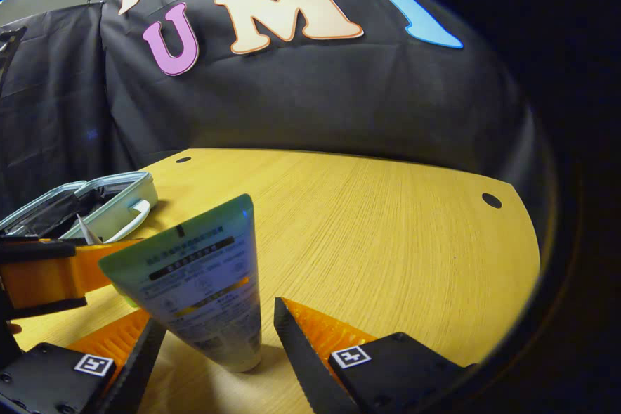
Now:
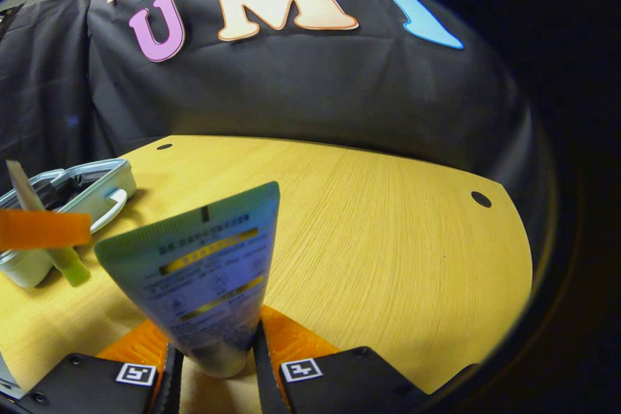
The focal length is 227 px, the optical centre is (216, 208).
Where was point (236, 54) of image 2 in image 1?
[249, 67]
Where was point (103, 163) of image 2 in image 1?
[125, 175]
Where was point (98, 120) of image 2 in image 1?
[117, 133]
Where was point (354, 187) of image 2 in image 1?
[367, 194]
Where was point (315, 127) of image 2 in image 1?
[329, 137]
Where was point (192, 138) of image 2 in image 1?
[210, 151]
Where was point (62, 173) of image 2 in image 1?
[84, 184]
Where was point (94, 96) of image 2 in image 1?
[112, 109]
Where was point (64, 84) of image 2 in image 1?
[82, 97]
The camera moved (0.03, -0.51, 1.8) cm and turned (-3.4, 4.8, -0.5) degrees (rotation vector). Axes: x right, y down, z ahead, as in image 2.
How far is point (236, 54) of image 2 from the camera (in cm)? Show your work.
Match in image 1: (249, 67)
Lens distortion: too large to triangulate
Depth by eye ≈ 49.6 cm
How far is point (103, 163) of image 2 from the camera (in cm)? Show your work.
Match in image 1: (125, 175)
Lens distortion: too large to triangulate
Depth by eye ≈ 44.1 cm
